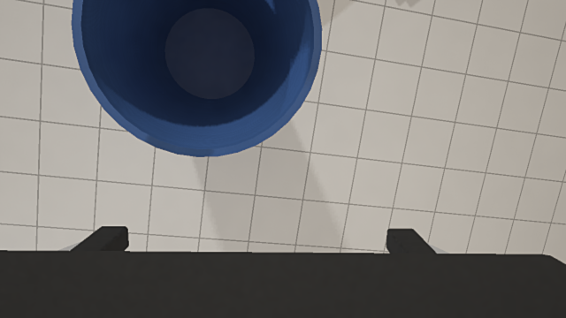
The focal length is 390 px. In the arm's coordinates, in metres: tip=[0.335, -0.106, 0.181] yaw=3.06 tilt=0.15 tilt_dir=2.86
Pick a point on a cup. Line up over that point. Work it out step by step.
Cup: at (199, 68)
Where the gripper would land: (241, 168)
Gap right in the picture ≈ -0.025 m
Gap up in the picture ≈ 0.065 m
Picture right, in the arm's axes = (cos(yaw), sin(yaw)) = (cos(3.06), sin(3.06)) = (-0.997, 0.082)
Picture up, in the arm's axes = (-sin(yaw), cos(yaw)) = (-0.082, -0.997)
Move = gap right * picture right + gap up * picture up = -0.025 * (-0.997, 0.082) + 0.065 * (-0.082, -0.997) = (0.020, -0.067) m
Target = tip + move = (0.335, -0.106) + (0.020, -0.067) = (0.355, -0.173) m
Distance to move = sqrt(0.020^2 + (-0.067)^2) = 0.070 m
Lined up before moving (within 0.02 m)? 0.070 >= 0.02, so no
